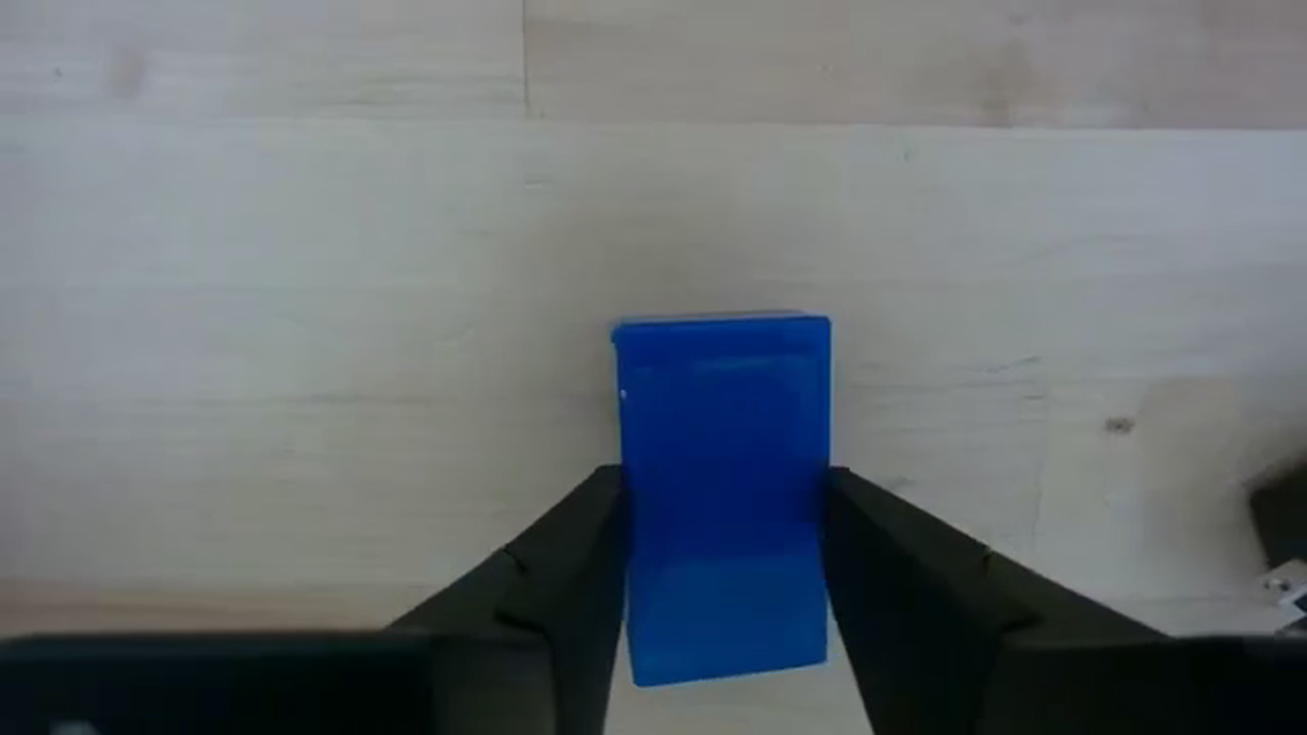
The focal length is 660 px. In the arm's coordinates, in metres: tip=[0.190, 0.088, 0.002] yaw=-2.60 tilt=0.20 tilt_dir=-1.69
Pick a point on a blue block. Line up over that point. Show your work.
Blue block: pixel (723, 491)
Where the gripper would land: (720, 490)
Offset right in the image ≈ 0.000 m
Offset up in the image ≈ 0.001 m
Image right, in the arm's axes = (cos(yaw), sin(yaw)) = (cos(-2.60), sin(-2.60)) = (-0.857, -0.516)
Image up, in the arm's axes = (-sin(yaw), cos(yaw)) = (0.516, -0.857)
Move = offset right × image right + offset up × image up = 0.000 × (-0.857, -0.516) + 0.001 × (0.516, -0.857) = (0.001, -0.001) m
New position = tip + move = (0.190, 0.088) + (0.001, -0.001) = (0.191, 0.087) m
Length of the move = √(0.001² + (-0.001)²) = 0.001 m
Lined up to begin with (within 0.02 m)? 0.001 < 0.02, so yes
